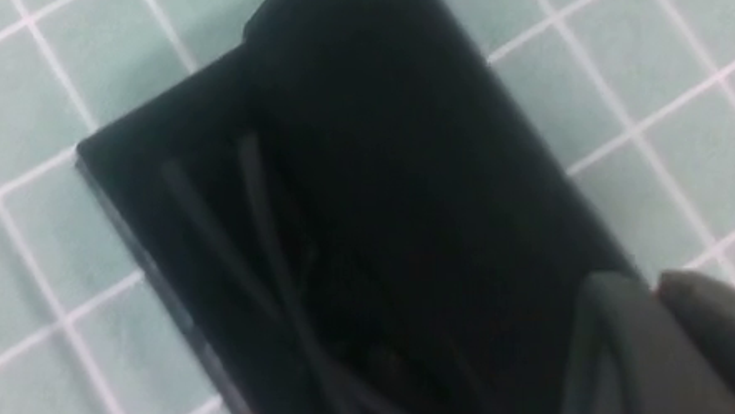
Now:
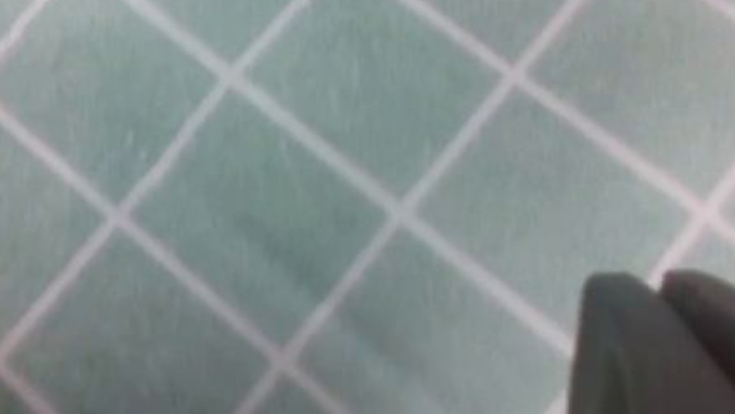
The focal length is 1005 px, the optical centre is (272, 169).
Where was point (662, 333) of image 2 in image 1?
on the gripper
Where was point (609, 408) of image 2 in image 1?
on the gripper
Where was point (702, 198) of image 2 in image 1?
out of view
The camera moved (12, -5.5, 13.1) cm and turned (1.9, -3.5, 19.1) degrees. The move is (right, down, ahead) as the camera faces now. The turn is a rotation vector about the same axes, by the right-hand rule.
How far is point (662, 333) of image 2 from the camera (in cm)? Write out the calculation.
Same point in image 1: it moves with the camera, so can't triangulate
Estimated depth ≈ 9.8 cm
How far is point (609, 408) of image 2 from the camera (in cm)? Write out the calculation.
Same point in image 1: it moves with the camera, so can't triangulate
Estimated depth ≈ 10.5 cm
